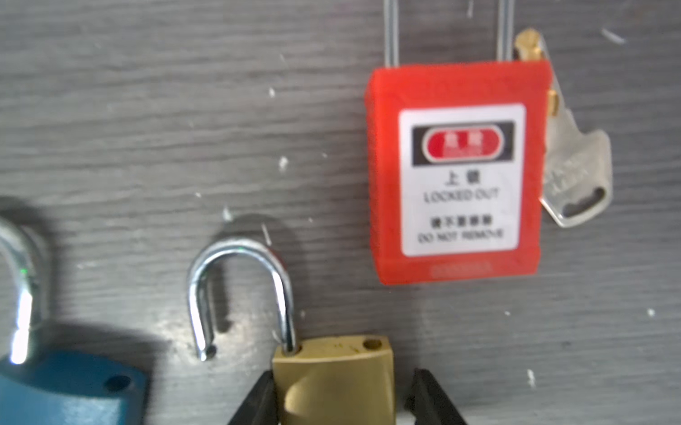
In this image, the depth of the bench located at x=121, y=79 is roughly 0.081 metres.
In this image, the depth of the spot at x=489, y=346 is roughly 0.097 metres.
The spot at x=182, y=67 is at a depth of 0.081 metres.
The range from the camera to the spot at x=443, y=362 is 0.098 metres.
The camera is separated from the spot at x=457, y=145 by 0.065 metres.
